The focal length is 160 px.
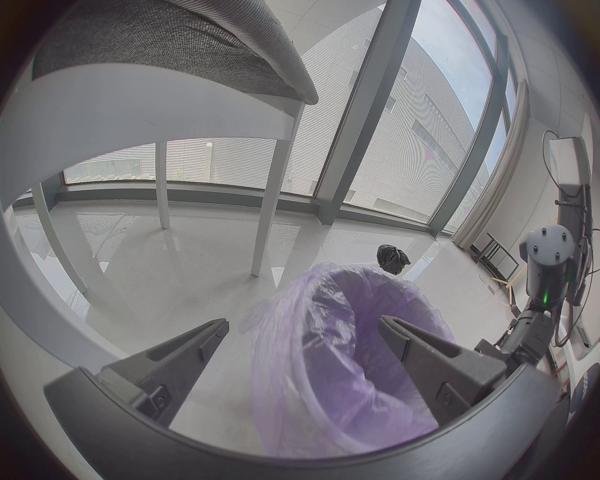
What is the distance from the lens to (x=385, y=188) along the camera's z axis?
92.9 cm

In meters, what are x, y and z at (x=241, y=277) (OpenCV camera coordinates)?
(-0.156, 0.099, 0.417)

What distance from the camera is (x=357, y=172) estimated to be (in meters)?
0.808

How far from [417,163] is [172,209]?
139.8 cm

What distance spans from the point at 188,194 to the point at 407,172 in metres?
1.243

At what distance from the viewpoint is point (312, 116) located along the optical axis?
58.0 cm

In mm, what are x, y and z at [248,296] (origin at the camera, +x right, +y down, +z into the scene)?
(-125, 137, 381)

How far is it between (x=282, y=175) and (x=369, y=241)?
641 millimetres

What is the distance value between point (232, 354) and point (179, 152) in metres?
0.732

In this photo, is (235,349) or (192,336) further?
(235,349)

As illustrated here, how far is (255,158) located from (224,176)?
0.517 feet

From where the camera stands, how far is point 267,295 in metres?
0.399

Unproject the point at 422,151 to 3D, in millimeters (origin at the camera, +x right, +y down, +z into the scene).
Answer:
(821, -591, 826)

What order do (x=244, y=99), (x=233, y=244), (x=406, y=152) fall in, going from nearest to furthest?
(x=244, y=99) → (x=233, y=244) → (x=406, y=152)

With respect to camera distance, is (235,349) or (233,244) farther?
(233,244)

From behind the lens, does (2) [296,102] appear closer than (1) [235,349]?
Yes

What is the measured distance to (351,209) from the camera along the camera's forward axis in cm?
90.2

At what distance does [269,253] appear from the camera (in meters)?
0.518

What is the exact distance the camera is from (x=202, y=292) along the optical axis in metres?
0.346

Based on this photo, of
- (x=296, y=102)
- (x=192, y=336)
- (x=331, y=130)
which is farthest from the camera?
(x=331, y=130)

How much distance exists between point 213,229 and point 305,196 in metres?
0.473

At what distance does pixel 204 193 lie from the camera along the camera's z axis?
1.960 ft

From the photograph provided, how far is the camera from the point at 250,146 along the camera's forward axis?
0.610 metres
